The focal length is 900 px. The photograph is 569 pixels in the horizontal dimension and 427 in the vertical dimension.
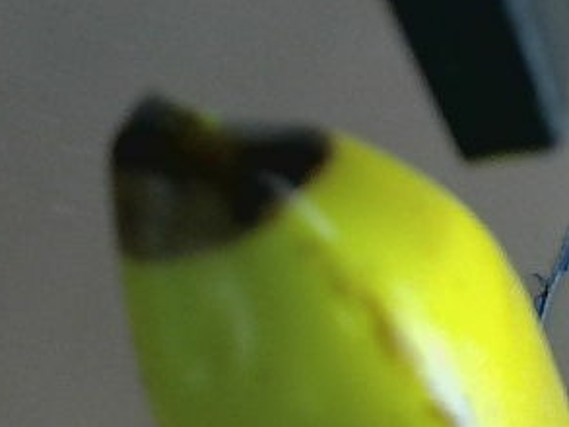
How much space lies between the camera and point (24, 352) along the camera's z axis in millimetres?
351

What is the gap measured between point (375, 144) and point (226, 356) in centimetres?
27.2

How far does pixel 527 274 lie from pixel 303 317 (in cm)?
25.7

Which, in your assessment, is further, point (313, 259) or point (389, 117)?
point (389, 117)

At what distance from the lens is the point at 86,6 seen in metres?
0.396

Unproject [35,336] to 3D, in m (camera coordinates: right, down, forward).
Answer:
(-0.093, 0.047, 0.353)

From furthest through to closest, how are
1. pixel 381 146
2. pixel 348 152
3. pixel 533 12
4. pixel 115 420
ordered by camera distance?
pixel 381 146 > pixel 115 420 > pixel 348 152 > pixel 533 12

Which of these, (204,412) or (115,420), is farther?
(115,420)

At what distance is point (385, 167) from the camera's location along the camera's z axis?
0.377 feet

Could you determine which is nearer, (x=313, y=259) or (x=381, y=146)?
(x=313, y=259)

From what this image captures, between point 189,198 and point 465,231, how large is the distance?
0.125 feet

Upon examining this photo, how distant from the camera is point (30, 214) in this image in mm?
369

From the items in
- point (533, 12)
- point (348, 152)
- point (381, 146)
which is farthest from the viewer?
point (381, 146)

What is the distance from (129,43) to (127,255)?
0.300 m

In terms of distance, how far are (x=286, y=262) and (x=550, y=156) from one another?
0.903ft

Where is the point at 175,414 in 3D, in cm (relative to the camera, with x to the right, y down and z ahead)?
(-1.2, 2.3, 10.2)

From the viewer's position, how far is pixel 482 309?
0.353 feet

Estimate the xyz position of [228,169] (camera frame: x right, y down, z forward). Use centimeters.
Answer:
(-0.6, -0.5, 10.1)

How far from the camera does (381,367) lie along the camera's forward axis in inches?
3.87

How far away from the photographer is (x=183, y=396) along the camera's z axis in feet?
0.327

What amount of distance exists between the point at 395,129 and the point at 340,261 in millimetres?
269

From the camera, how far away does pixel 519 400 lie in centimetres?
10.6

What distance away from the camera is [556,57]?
9.0 cm
